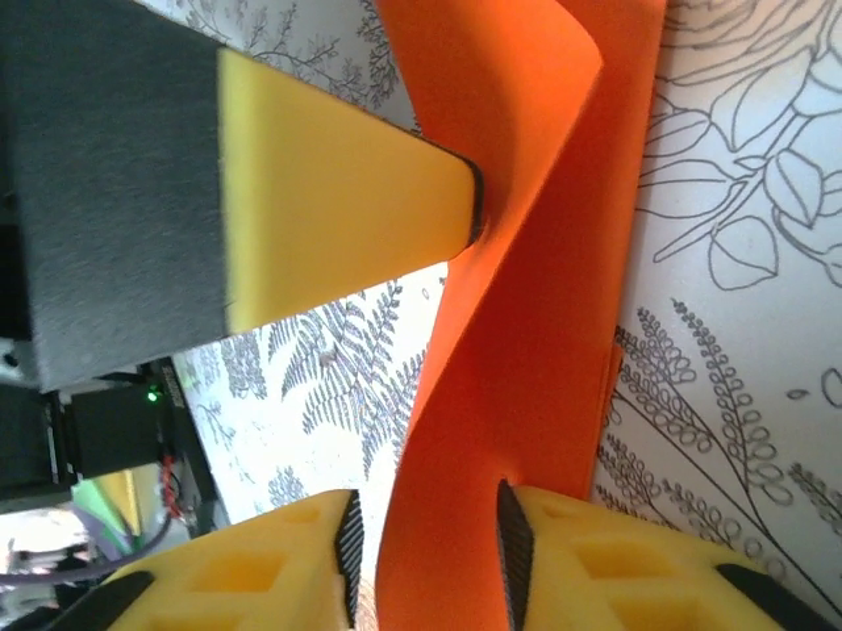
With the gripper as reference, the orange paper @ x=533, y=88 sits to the right.
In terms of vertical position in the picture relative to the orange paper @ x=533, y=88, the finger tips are further down.
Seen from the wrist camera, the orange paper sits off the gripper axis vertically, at 7.0 centimetres up.
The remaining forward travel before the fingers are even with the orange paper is 1.7 centimetres.
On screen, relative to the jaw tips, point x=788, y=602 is lower.
